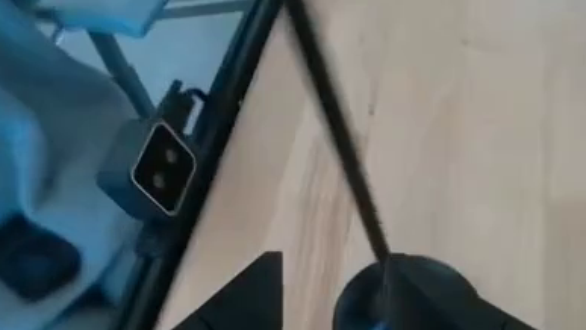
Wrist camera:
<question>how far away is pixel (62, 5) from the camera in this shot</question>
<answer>61.5 cm</answer>
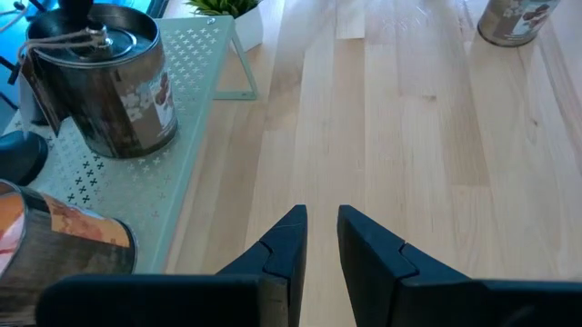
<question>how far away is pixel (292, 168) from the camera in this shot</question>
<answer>38.9 cm</answer>
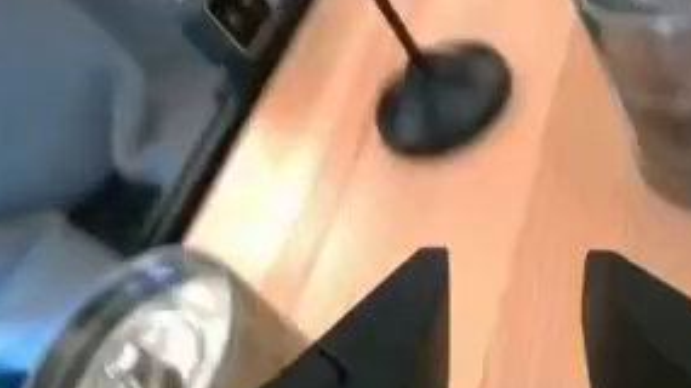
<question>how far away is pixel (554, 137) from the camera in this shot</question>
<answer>32.3 cm</answer>
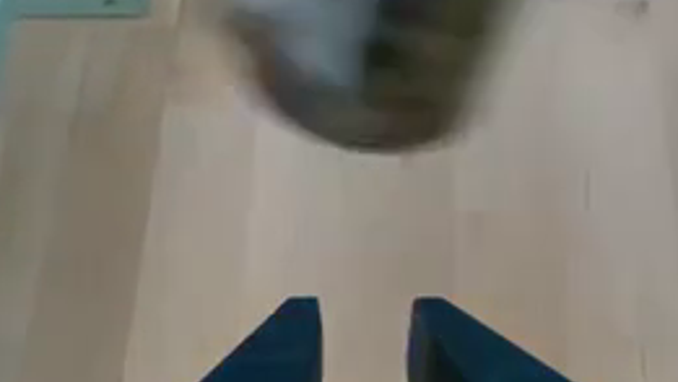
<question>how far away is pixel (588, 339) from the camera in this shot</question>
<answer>35.0 cm</answer>
